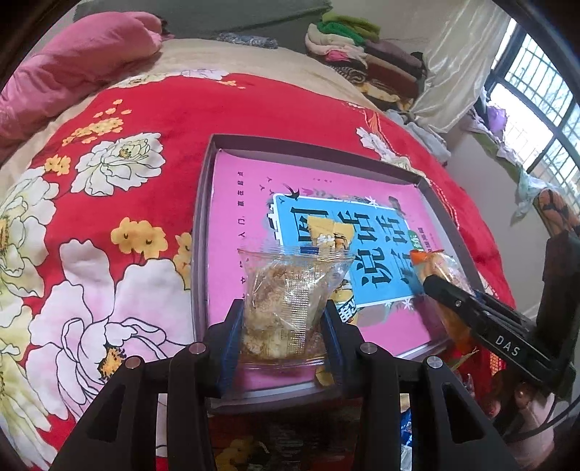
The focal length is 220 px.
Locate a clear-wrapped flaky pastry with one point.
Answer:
(286, 301)

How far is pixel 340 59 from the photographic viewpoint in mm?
1072

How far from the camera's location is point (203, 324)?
113 mm

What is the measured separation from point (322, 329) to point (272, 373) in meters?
0.047

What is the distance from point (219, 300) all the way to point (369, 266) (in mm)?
130

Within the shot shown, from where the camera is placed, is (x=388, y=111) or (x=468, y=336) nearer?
(x=468, y=336)

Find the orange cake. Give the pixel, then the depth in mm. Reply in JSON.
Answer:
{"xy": [440, 266], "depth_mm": 162}

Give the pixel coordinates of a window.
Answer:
[537, 101]

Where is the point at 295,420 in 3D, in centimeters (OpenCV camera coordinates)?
(0.6, 9.9, 10.0)

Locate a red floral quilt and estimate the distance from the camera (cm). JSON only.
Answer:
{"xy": [120, 203], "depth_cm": 13.3}

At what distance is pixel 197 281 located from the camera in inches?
4.70

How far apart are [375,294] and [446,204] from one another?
0.267 meters

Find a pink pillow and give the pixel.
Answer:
(73,62)

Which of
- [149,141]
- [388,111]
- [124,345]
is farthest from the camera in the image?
[388,111]

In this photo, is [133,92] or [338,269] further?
[133,92]

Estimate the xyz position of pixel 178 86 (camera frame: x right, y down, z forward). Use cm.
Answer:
(-19.4, -29.2, 29.2)

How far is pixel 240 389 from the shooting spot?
11.0 cm

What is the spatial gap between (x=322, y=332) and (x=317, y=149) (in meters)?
0.201

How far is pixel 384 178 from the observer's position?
0.276 meters

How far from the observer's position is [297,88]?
17.33 inches

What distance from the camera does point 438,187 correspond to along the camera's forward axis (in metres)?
0.344

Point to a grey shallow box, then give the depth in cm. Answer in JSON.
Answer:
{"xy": [312, 150], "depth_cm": 23.3}

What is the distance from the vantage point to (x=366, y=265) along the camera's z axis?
0.190m
